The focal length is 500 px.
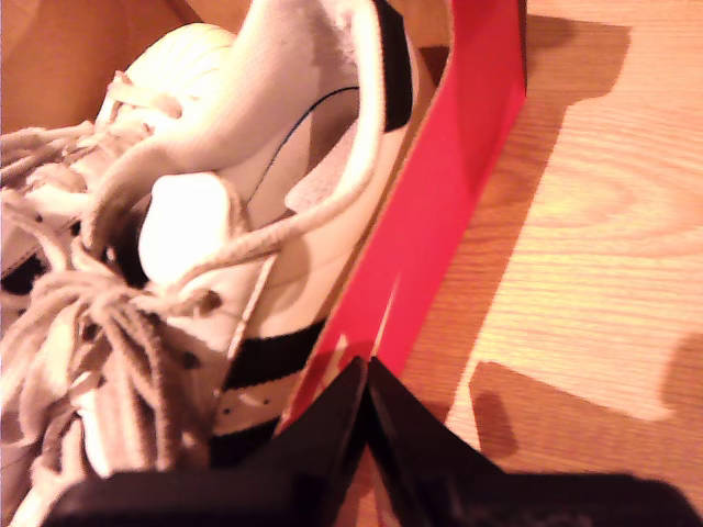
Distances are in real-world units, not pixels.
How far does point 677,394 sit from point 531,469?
0.055m

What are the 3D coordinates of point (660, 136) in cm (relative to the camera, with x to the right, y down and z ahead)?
(12.4, -5.2, 20.7)

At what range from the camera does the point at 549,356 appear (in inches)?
7.30

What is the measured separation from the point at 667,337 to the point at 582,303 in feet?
0.096

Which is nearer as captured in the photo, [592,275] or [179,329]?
[179,329]

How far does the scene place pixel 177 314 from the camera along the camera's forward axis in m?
0.124

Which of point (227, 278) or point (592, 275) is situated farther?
point (592, 275)

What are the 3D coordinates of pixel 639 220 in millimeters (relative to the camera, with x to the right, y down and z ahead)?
(110, -17, 195)

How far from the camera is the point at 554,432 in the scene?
17.5 cm

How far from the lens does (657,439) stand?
164 mm

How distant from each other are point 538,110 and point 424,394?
13.9cm

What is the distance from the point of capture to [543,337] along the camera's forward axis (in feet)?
0.619

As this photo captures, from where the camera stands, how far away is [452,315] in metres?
0.203

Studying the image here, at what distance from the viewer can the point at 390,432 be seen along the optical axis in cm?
9.2

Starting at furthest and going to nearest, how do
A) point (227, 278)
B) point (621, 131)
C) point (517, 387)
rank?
1. point (621, 131)
2. point (517, 387)
3. point (227, 278)

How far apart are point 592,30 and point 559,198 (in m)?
0.093

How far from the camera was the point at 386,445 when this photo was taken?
0.095 metres

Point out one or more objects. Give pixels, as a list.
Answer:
- red box wall (441,199)
- white shoe (253,187)
